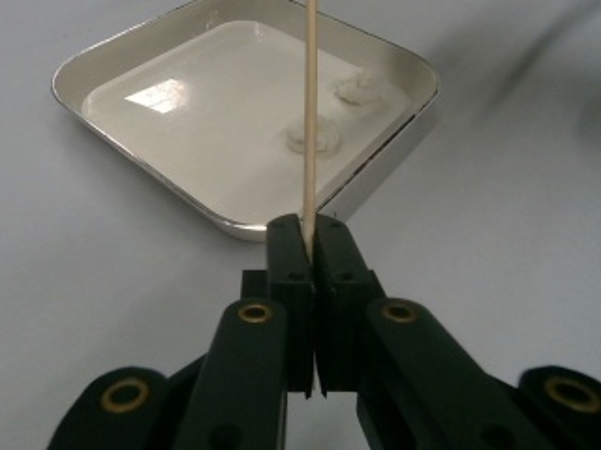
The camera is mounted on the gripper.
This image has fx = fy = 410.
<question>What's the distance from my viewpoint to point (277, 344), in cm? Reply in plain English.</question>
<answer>The range from the camera to point (277, 344) is 6.2cm.</answer>
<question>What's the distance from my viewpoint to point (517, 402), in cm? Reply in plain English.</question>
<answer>The range from the camera to point (517, 402) is 6.1cm.</answer>
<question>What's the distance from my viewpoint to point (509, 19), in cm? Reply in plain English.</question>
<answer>The range from the camera to point (509, 19) is 30.1cm.</answer>
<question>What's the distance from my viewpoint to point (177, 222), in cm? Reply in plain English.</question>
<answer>The range from the camera to point (177, 222) is 16.3cm.</answer>
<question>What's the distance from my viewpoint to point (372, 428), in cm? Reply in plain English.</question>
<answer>The range from the camera to point (372, 428) is 7.0cm.</answer>
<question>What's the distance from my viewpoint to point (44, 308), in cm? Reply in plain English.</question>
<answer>The range from the camera to point (44, 308) is 13.4cm.</answer>
